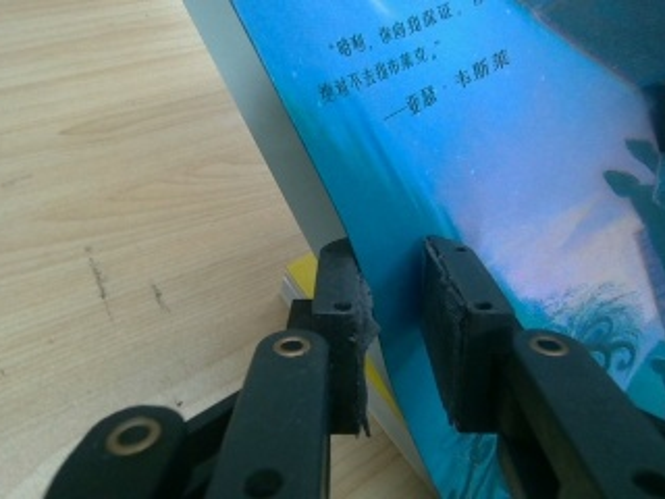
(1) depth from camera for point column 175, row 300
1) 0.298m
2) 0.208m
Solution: 2)
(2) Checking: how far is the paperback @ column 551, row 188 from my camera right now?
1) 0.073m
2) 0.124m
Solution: 2)
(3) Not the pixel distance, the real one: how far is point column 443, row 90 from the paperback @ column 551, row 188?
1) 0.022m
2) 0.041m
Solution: 2)
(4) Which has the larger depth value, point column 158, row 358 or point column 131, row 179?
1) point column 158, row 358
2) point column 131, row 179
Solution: 2)
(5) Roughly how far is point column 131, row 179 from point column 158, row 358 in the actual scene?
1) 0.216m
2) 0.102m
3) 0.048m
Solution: 2)
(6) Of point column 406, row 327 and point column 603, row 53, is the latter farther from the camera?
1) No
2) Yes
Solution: 2)
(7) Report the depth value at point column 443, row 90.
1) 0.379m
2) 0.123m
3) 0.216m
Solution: 2)
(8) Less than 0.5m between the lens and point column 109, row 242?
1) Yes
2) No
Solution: 1)
